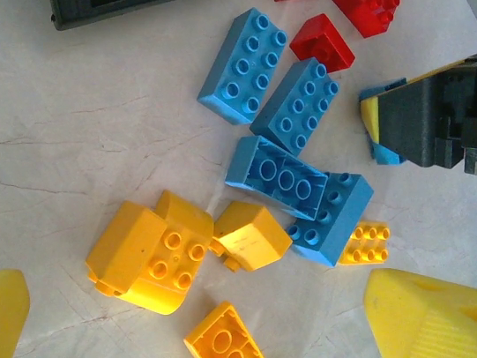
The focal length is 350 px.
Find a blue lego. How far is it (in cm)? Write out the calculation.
Position in the image: (240, 75)
Endpoints: (222, 116), (268, 18)
Span in the image = sqrt((268 - 222)^2 + (116 - 18)^2) = 108 px
Real span: about 6.5 cm
Depth = focal length * real span / span in the image = 350 * 6.5 / 108 = 21.1 cm
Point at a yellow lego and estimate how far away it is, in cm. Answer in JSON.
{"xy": [220, 340], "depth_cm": 19.4}
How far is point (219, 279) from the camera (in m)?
0.217
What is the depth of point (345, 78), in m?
0.274
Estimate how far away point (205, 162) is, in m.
0.213
